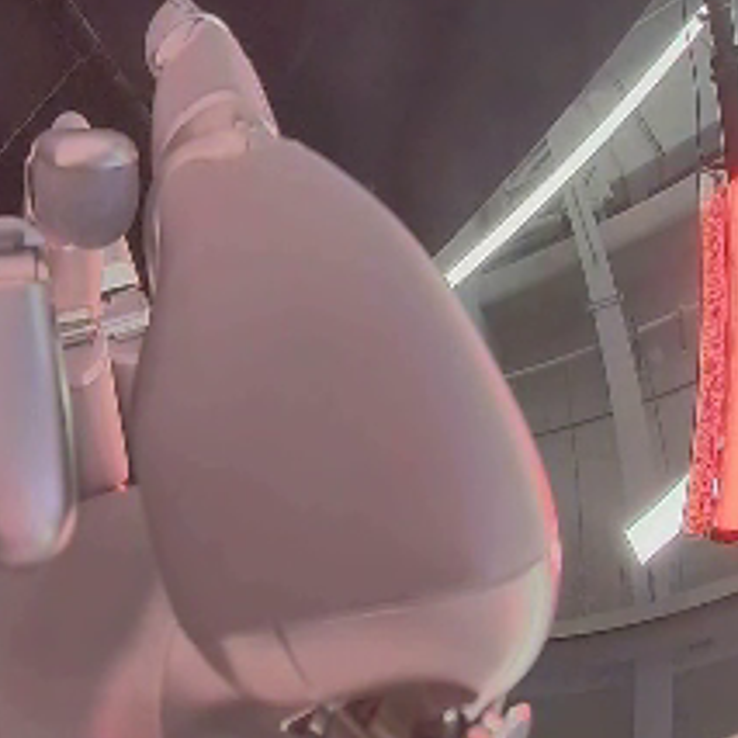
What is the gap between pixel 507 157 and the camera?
1.147 m

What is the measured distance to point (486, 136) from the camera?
1.087 meters

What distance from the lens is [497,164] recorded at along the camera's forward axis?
115.7 cm

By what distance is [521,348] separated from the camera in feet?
9.980
